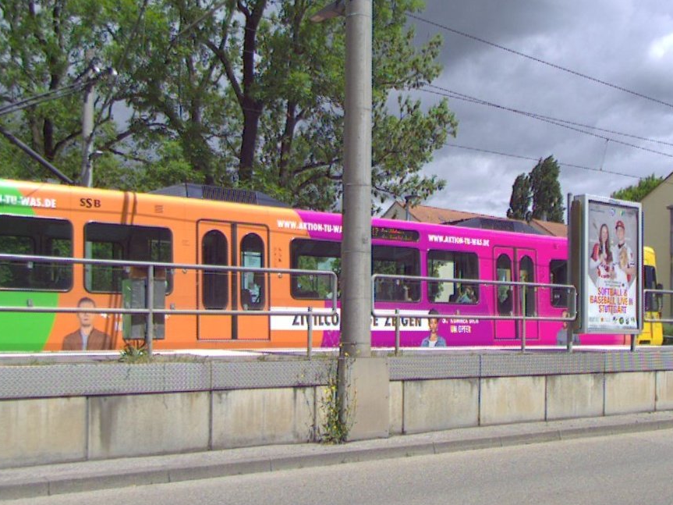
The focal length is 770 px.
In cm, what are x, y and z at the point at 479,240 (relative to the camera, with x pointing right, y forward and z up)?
(321, 1735, 24)

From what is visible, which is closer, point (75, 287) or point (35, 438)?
point (35, 438)

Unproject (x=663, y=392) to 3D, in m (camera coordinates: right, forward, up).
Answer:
(4.91, 11.54, -2.03)

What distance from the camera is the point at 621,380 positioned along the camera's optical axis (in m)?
11.0

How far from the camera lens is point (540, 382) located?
10.0 metres

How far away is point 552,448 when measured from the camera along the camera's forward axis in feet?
27.1

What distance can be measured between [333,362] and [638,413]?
4.78 m

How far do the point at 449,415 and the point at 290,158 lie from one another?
18.7 metres

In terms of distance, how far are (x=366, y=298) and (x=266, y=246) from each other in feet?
19.2

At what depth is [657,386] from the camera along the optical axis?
11.5 meters

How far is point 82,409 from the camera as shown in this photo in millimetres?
6649

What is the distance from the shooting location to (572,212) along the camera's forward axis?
35.4 ft

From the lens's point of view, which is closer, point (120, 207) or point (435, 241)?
point (120, 207)

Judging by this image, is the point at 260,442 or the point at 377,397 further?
the point at 377,397

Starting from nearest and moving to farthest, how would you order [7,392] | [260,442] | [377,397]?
1. [7,392]
2. [260,442]
3. [377,397]

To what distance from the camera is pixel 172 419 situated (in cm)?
717

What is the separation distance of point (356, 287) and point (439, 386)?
5.52 feet

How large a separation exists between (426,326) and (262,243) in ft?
14.0

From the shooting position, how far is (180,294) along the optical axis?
13.1 meters

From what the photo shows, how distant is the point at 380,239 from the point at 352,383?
757 cm

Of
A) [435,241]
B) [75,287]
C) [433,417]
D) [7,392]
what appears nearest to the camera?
[7,392]

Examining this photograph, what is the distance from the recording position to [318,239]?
1761 cm

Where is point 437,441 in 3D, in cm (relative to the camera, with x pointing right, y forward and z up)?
(107, 810, -194)
